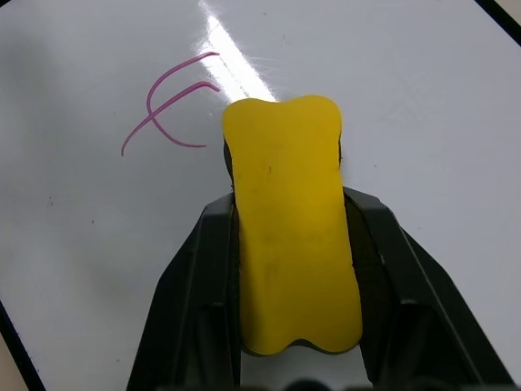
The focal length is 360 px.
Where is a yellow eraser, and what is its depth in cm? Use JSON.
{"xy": [289, 226], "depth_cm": 8.4}
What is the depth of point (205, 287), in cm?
6.3
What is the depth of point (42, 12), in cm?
14.1
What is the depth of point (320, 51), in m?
0.132
